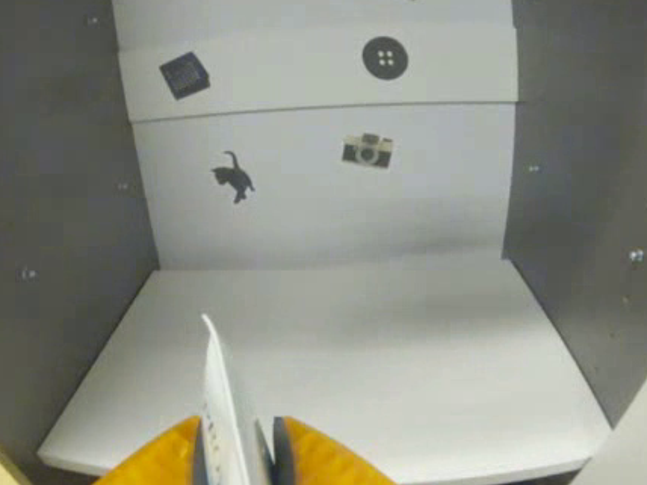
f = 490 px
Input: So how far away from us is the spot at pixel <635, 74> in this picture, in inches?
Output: 8.5 inches.
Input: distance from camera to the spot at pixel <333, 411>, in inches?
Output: 11.5 inches.
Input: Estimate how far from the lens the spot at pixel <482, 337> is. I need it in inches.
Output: 13.9 inches.
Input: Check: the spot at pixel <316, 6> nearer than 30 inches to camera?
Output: Yes.
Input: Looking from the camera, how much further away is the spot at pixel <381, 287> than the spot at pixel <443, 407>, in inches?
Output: 5.4 inches.
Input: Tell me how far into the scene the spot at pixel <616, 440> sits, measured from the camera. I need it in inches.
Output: 9.0 inches.
